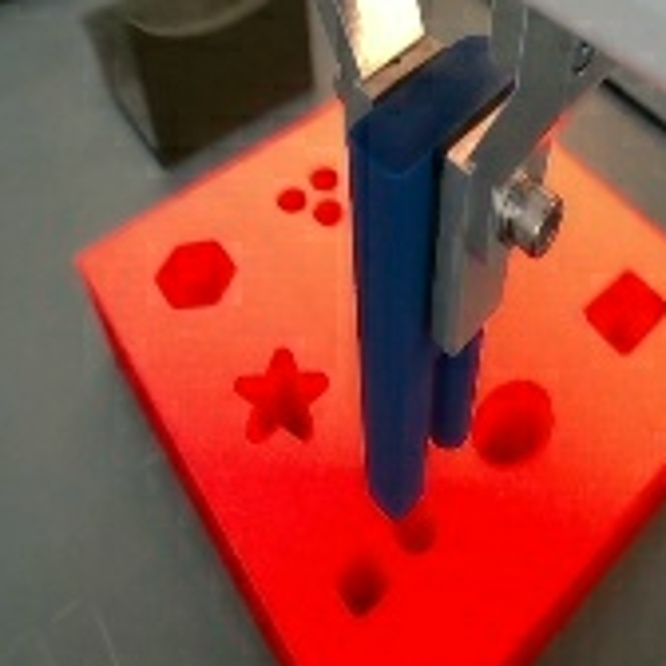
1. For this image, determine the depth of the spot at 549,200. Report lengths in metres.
0.109m
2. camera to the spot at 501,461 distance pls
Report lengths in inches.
10.5in
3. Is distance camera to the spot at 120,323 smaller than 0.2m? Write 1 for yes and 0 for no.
0
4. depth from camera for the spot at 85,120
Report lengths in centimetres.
45.2cm
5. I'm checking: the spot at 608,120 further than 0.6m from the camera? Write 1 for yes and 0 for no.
0
